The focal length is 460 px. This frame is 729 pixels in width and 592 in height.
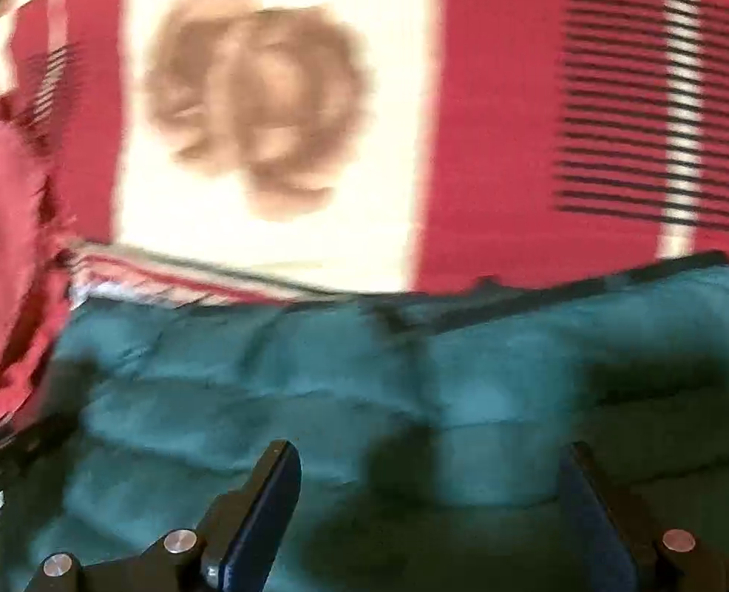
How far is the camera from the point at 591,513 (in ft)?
0.24

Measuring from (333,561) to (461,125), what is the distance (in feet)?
0.71

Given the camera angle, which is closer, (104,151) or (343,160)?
(343,160)

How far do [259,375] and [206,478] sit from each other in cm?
5.0

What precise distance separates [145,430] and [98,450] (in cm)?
3.6

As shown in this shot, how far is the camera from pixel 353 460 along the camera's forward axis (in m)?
0.15

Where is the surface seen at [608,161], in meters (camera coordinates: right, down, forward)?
(0.123, -0.073, 0.205)

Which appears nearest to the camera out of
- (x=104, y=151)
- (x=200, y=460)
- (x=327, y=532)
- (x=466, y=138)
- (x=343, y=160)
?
(x=327, y=532)

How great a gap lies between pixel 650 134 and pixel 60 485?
0.36 meters

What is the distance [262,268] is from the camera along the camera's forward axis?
0.31 m

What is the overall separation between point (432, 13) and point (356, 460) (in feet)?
0.77

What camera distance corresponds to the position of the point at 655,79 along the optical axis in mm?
184

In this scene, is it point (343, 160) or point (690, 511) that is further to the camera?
point (343, 160)

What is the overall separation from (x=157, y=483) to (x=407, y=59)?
24.9 cm

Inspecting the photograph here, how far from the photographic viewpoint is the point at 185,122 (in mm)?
316

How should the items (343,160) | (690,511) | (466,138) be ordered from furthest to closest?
(343,160), (466,138), (690,511)

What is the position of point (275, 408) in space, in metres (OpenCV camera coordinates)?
(-0.036, 0.044, 0.176)

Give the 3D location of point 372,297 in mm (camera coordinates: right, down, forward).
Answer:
(5, 1, 277)

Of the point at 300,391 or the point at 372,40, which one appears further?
the point at 372,40

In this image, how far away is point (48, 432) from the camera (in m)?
0.21

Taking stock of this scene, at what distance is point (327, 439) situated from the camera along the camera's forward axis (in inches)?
6.37

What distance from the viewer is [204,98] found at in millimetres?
303

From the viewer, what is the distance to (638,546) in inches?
2.31
